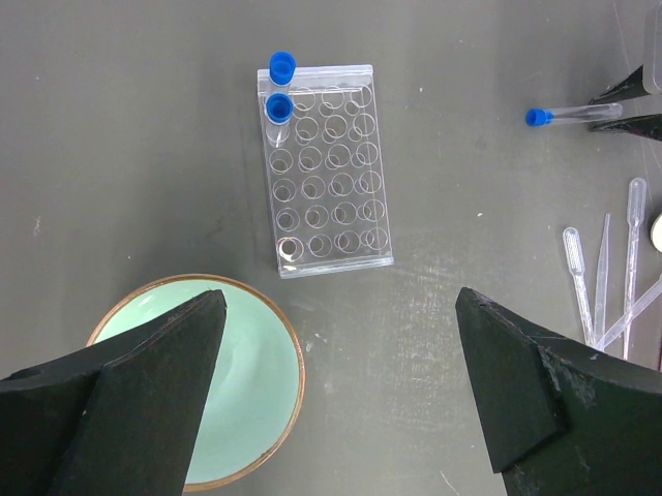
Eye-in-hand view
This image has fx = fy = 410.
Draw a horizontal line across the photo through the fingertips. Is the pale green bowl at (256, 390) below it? Yep.
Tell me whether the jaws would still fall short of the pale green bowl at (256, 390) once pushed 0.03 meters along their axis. nope
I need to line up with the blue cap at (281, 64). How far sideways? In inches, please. Just about 1.2 inches to the left.
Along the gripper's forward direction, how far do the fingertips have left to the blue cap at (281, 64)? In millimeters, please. It's 121 millimeters.
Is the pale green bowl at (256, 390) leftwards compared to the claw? yep
